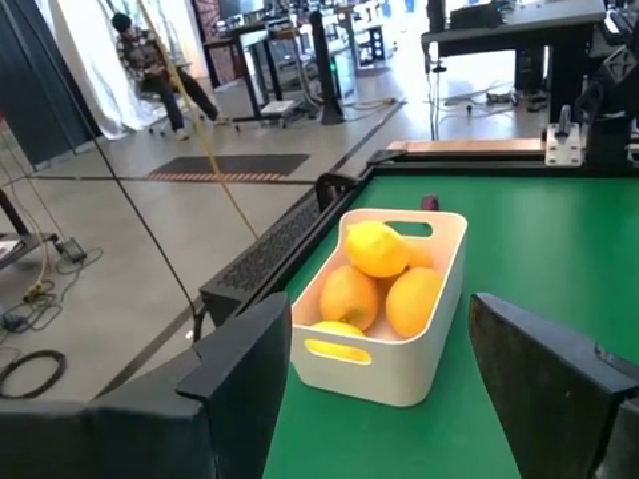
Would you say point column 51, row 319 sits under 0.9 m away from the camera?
No
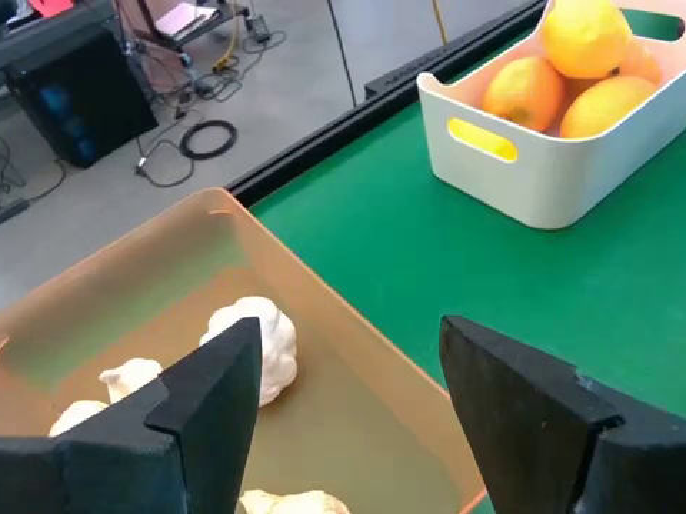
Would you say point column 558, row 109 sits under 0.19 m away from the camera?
No
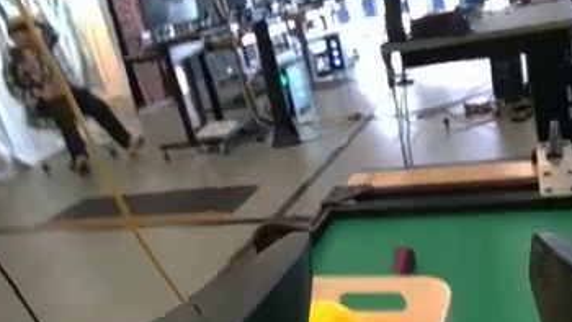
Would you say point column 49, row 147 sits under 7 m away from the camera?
Yes
